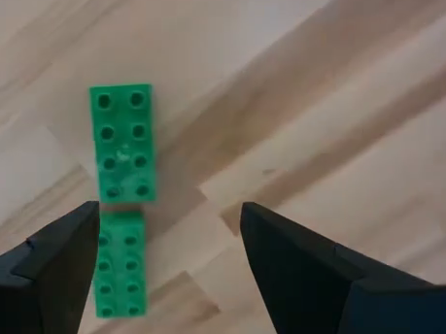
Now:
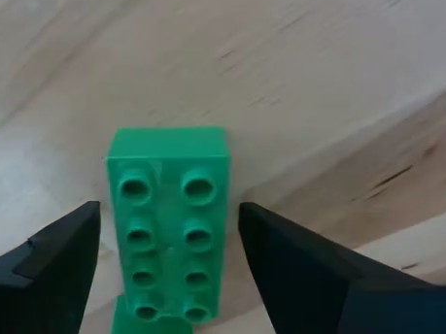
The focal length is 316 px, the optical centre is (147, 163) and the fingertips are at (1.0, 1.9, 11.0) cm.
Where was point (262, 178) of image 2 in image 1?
[173, 115]
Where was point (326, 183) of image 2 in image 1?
[210, 117]
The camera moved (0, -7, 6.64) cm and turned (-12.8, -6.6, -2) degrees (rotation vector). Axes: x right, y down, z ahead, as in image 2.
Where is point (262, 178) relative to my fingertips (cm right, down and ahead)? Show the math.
Same point in image 1: (173, 115)
Lens distortion: small
Corrected for the turn = (173, 115) rotated by (12.8, 6.6, 2) degrees = (216, 39)
Disparity in y = 39 - 178 = -139 px
Pixels from centre = 39 - 163 = -124 px
Depth = (focal length * move down - pixels from centre * move ahead) / disparity = (316 * (-7) - (-124) * 6.64) / (-139) = (-2212 - (-823.36)) / (-139) = -1388.64 / (-139) = 10.0 cm
Right of the camera = (x - centre x) * depth / focal length = (262 - 147) * 10.0 / 316 = 3.6 cm
Down from the camera = (y - centre y) * depth / focal length = (178 - 163) * 10.0 / 316 = 0.5 cm
From the fingertips = (right, down, depth) - fingertips = (3.6, 0.5, 10.0) - (1.0, 1.9, 11.0) = (2.6, -1.4, -1.0) cm
Is that point where the fingertips would close? maybe
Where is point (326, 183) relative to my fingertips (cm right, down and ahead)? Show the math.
Same point in image 1: (210, 117)
Lens distortion: small
Corrected for the turn = (210, 117) rotated by (12.8, 6.6, 2) degrees = (257, 42)
Disparity in y = 42 - 183 = -141 px
Pixels from centre = 42 - 163 = -121 px
Depth = (focal length * move down - pixels from centre * move ahead) / disparity = (316 * (-7) - (-121) * 6.64) / (-141) = (-2212 - (-803.44)) / (-141) = -1408.56 / (-141) = 10.0 cm
Right of the camera = (x - centre x) * depth / focal length = (326 - 147) * 10.0 / 316 = 5.7 cm
Down from the camera = (y - centre y) * depth / focal length = (183 - 163) * 10.0 / 316 = 0.6 cm
From the fingertips = (right, down, depth) - fingertips = (5.7, 0.6, 10.0) - (1.0, 1.9, 11.0) = (4.7, -1.3, -1.0) cm
Is that point where the fingertips would close? maybe
